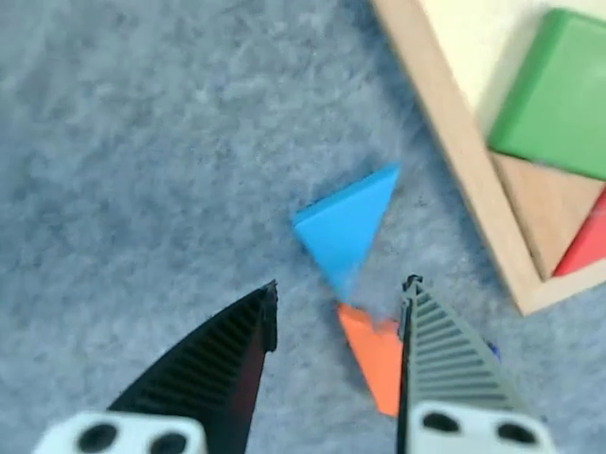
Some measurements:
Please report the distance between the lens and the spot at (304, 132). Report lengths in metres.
roughly 0.119 m
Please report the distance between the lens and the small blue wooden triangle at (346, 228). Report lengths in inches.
roughly 4.8 in
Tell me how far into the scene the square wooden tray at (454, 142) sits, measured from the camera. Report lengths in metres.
roughly 0.112 m
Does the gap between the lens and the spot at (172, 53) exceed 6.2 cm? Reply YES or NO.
YES
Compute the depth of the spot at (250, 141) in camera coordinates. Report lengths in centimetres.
roughly 12.0 cm
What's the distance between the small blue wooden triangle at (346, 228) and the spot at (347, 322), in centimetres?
roughly 3.5 cm
